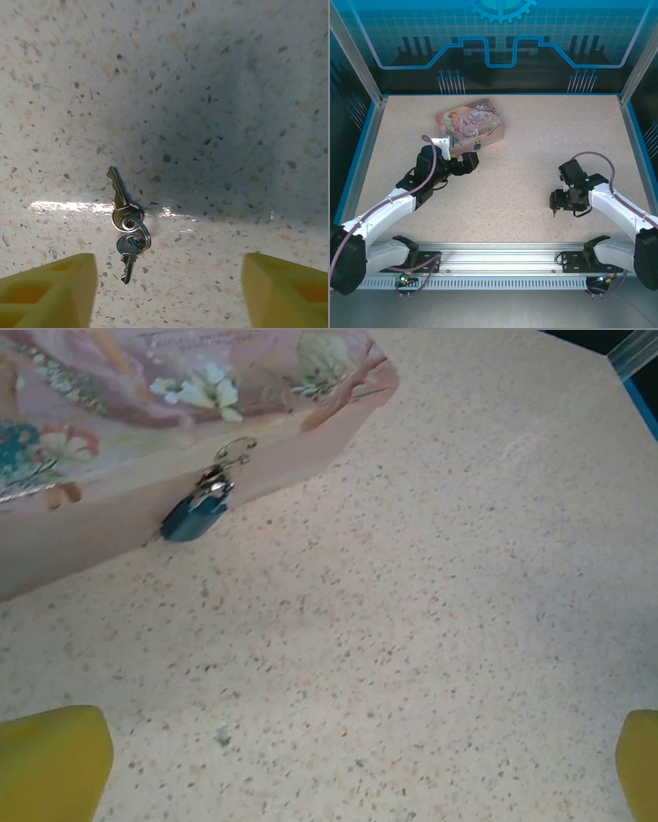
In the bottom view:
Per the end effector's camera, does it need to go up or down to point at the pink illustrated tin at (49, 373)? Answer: up
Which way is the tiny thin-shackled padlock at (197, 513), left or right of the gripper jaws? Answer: left
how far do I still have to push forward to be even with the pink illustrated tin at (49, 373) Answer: 4.8 in
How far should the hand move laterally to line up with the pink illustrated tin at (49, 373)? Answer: left: 4.4 in
